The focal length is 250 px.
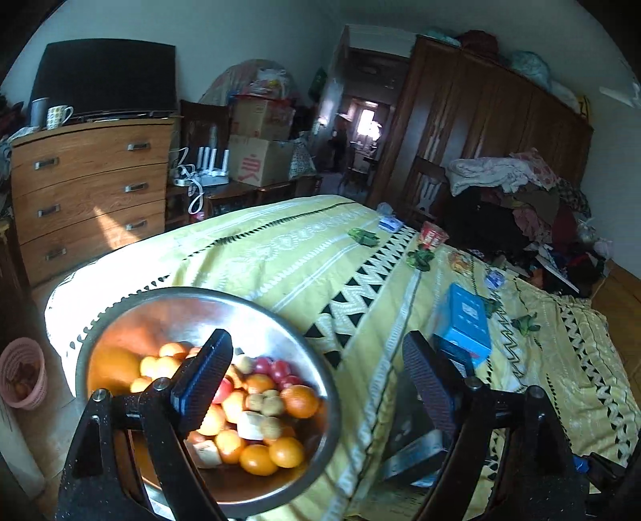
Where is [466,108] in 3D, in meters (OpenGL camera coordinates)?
(1.220, 1.320, -1.463)

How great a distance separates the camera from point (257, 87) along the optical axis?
128.6 cm

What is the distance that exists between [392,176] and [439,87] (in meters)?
0.959

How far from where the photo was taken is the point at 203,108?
1.201 m

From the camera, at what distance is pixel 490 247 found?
1.323 m

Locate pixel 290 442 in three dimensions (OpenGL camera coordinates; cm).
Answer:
(-2.7, -15.7, -18.1)

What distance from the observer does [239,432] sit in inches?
7.86

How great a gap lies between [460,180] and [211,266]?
1574mm

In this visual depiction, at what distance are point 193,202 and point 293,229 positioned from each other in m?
0.711

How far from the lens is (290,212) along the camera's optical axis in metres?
0.872

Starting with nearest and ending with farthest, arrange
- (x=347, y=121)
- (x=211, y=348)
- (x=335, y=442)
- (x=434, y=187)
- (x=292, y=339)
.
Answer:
(x=211, y=348)
(x=335, y=442)
(x=292, y=339)
(x=434, y=187)
(x=347, y=121)

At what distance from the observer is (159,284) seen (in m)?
0.370

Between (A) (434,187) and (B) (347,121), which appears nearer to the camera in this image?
(A) (434,187)

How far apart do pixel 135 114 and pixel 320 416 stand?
126.3cm

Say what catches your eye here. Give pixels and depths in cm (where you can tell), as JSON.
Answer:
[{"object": "steel bowl", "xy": [304, 344], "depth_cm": 30.8}, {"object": "red cup", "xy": [433, 237], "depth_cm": 97.8}, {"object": "pink basket", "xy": [22, 377]}, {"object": "yellow bedspread", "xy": [304, 256], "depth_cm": 63.1}, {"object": "black box", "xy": [416, 437]}, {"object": "wooden dresser", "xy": [88, 188]}]

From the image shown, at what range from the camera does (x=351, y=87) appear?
3.897 m

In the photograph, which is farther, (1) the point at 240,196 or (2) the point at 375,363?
(1) the point at 240,196

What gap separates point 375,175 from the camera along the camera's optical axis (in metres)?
2.031
